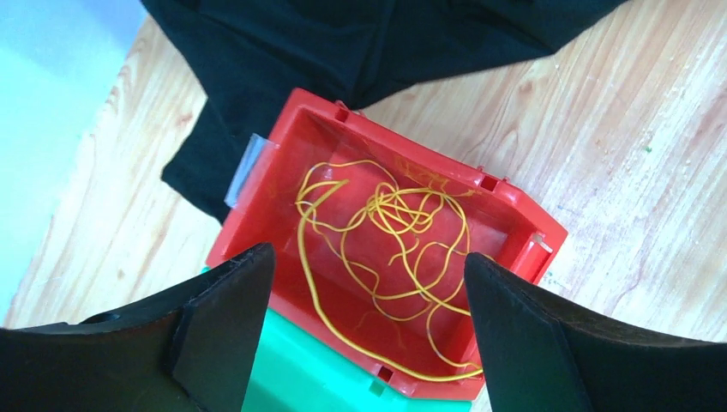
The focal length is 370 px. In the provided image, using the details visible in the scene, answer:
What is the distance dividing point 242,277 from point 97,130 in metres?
0.328

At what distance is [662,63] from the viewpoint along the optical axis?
24.4cm

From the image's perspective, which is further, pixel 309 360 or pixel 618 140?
pixel 618 140

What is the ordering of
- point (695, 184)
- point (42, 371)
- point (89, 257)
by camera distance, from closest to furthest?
1. point (42, 371)
2. point (695, 184)
3. point (89, 257)

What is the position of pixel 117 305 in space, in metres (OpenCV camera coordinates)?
(-0.226, 0.086, 0.328)

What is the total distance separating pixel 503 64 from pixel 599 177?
0.102m

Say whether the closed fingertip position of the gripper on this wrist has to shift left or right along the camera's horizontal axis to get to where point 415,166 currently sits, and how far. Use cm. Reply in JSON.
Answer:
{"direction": "right", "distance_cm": 2.6}

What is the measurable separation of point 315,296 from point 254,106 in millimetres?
120

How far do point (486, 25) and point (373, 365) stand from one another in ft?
0.754

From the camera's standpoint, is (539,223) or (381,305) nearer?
(539,223)

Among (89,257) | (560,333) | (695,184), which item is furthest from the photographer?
(89,257)

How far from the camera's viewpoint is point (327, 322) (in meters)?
0.201

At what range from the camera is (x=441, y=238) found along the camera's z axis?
0.871ft

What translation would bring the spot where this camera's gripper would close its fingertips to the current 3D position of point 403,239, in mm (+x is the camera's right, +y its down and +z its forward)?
(25, 4, 122)

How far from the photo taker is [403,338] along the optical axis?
24.7 cm

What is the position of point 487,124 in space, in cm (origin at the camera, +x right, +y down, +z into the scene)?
(8.5, -6.1, 26.6)

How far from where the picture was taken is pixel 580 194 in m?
0.250

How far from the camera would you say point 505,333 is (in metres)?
0.102

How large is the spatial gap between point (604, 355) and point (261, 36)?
0.218m

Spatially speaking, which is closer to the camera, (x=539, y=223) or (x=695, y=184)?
(x=539, y=223)

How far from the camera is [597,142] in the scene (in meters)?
0.250

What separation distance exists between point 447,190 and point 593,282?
0.119 meters

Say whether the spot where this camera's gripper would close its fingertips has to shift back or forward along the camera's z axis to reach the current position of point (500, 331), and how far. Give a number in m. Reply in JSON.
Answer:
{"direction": "back", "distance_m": 0.043}

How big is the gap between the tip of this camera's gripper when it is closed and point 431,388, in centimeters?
9.9

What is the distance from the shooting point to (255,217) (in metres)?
0.231

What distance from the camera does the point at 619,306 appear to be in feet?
0.792

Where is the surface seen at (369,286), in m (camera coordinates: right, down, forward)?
(-0.001, 0.057, 0.275)
